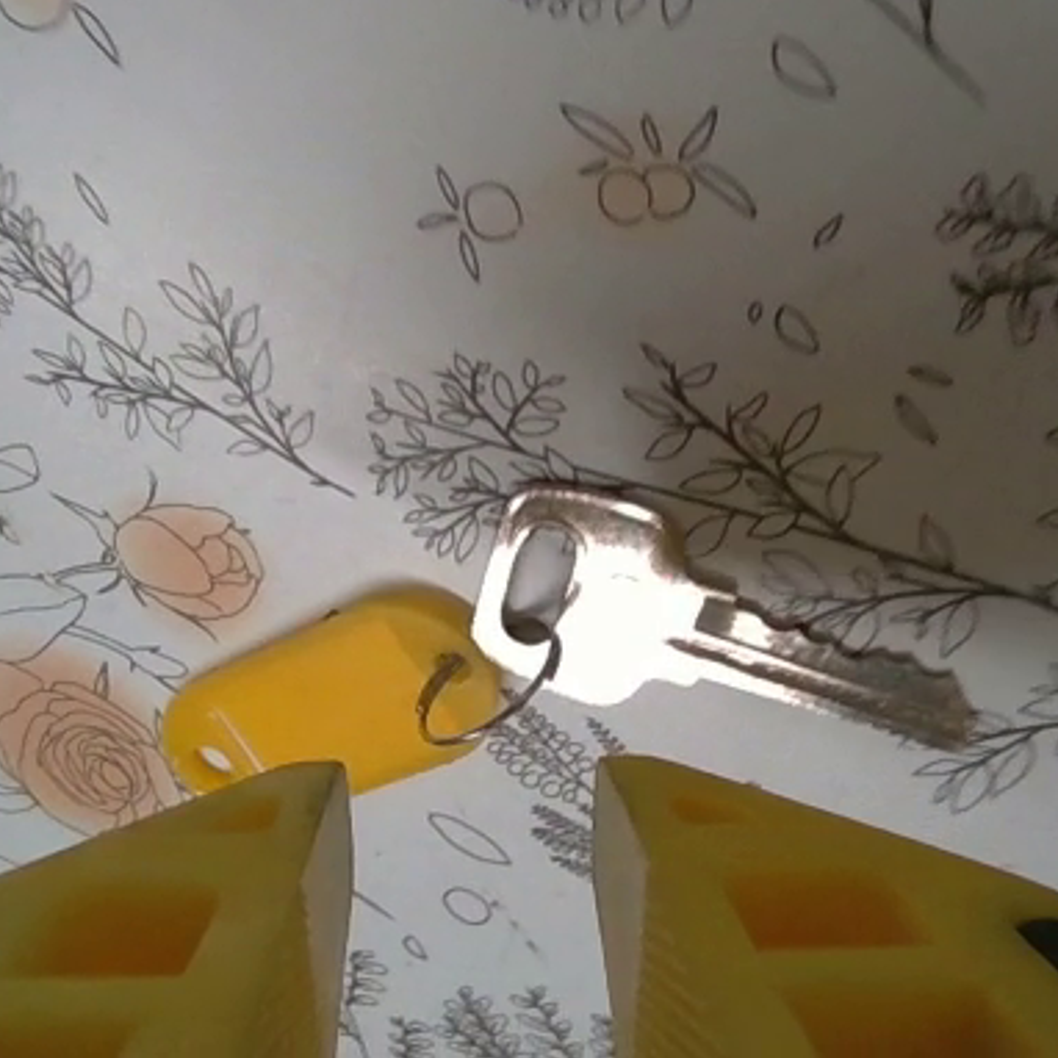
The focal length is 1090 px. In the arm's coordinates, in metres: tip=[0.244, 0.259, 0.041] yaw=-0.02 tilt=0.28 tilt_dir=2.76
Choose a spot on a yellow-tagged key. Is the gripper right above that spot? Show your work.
Yellow-tagged key: pixel (325, 693)
Going straight down, the gripper lands at: (538, 629)
Error right in the picture ~ -0.026 m
Error up in the picture ~ -0.012 m
Picture right, in the arm's axes = (cos(yaw), sin(yaw)) = (cos(-0.02), sin(-0.02)) = (1.000, -0.020)
Picture up, in the arm's axes = (-sin(yaw), cos(yaw)) = (0.020, 1.000)
Move = error right * picture right + error up * picture up = -0.026 * (1.000, -0.020) + (-0.012) * (0.020, 1.000) = (-0.026, -0.011) m
Goal = tip + move = (0.244, 0.259) + (-0.026, -0.011) = (0.218, 0.248) m
Length of the move = sqrt((-0.026)**2 + (-0.011)**2) = 0.028 m
Lined up (within 0.02 m)? 0.028 >= 0.02, so no
